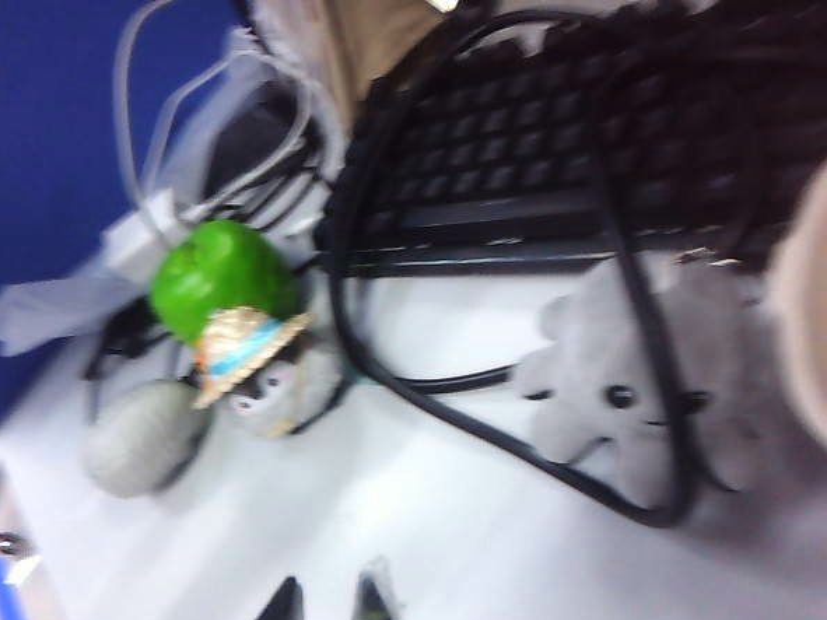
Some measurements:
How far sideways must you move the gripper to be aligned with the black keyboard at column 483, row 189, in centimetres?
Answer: 5.1cm to the right
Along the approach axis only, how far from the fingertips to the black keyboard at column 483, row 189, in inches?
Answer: Approximately 9.4in
